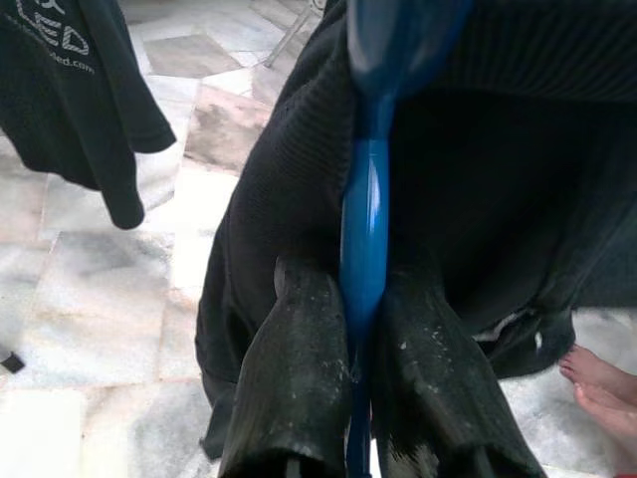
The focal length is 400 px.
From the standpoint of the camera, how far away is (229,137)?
113.9cm

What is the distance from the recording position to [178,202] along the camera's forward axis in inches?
39.03

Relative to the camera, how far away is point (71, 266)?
33.88 inches

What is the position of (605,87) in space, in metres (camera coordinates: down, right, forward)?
(-0.025, 0.046, 0.065)

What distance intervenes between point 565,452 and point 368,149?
987mm

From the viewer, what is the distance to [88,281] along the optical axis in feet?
2.781

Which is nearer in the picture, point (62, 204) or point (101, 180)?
point (101, 180)

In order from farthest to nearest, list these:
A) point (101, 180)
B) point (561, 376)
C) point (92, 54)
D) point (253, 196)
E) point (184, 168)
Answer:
point (184, 168), point (561, 376), point (101, 180), point (92, 54), point (253, 196)

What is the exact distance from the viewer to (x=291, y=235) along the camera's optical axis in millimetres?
101

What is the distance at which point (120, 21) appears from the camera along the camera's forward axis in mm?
512

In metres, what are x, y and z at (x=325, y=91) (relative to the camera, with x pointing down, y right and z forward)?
(-0.026, 0.001, 0.069)

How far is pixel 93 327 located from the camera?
0.796 meters

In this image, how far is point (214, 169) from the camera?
1.064 m

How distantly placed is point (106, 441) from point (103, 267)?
35.9 cm

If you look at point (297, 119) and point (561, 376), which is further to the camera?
point (561, 376)

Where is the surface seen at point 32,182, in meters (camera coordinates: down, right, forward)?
(-0.138, -0.707, 0.961)

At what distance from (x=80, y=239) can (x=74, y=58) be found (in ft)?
1.614

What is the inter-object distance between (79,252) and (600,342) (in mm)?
1230

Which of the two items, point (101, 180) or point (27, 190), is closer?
point (101, 180)

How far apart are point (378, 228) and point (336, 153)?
0.016 metres

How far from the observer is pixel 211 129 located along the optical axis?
1.148 meters

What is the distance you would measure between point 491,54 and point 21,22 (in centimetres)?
65.8

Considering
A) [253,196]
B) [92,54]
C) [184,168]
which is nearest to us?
[253,196]
